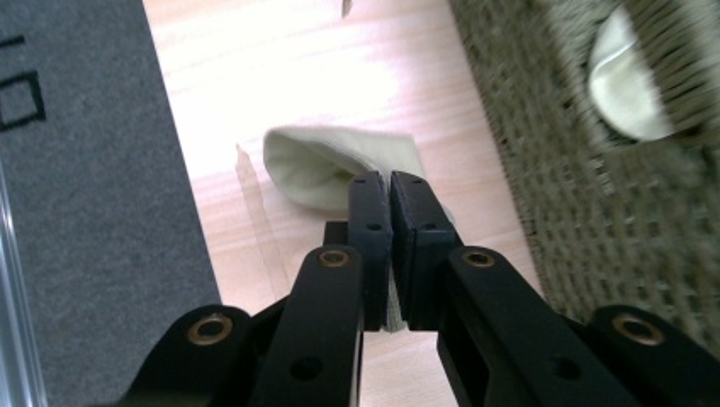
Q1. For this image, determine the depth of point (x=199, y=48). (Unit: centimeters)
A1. It's 20.7 centimeters away.

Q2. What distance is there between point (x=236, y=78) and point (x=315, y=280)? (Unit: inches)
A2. Looks like 6.7 inches.

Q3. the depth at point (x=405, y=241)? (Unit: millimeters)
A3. It's about 90 millimeters away.

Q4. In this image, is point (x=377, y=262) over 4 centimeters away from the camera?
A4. Yep.

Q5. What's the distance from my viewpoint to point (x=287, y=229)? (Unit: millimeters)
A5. About 199 millimeters from the camera.

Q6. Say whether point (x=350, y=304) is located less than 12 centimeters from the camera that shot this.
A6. Yep.

